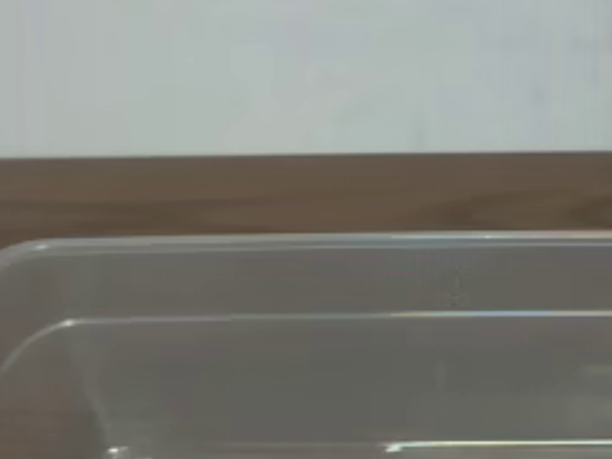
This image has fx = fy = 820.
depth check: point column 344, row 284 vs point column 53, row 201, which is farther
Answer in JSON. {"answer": "point column 53, row 201"}
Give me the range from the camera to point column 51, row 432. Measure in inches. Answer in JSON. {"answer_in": 13.3}
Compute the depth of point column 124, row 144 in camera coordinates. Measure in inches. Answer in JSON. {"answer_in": 26.4}
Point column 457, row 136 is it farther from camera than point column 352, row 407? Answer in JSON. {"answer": true}
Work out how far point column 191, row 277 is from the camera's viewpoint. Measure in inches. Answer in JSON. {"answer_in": 12.6}
